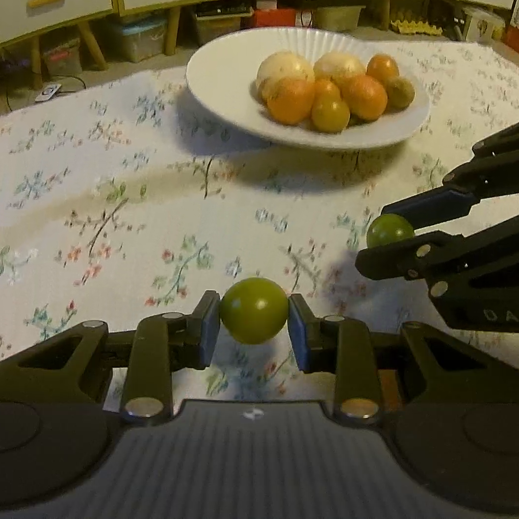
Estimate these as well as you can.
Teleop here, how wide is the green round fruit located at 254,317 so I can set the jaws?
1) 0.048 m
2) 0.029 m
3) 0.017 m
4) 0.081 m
2
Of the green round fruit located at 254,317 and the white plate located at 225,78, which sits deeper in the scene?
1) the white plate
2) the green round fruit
1
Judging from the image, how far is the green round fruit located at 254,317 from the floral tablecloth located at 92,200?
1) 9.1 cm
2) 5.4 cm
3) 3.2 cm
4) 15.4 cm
4
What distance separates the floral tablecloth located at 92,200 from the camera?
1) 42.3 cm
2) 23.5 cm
2
